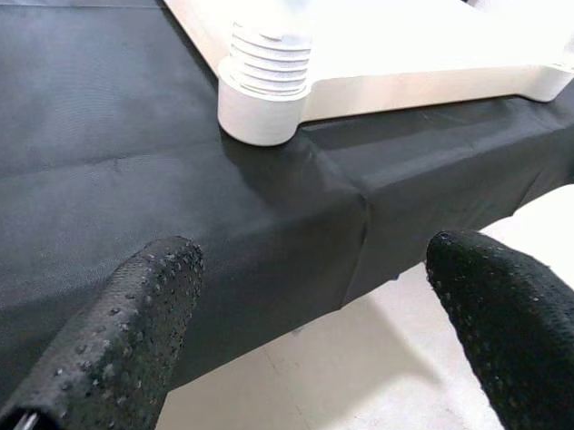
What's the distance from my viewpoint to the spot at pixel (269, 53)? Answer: 0.200 meters
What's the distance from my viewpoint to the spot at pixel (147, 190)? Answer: 0.201 meters
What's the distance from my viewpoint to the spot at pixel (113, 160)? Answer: 0.211 meters
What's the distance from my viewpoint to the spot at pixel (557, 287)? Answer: 0.067 meters
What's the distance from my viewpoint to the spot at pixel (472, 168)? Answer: 0.305 meters
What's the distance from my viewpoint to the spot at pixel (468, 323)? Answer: 0.081 meters
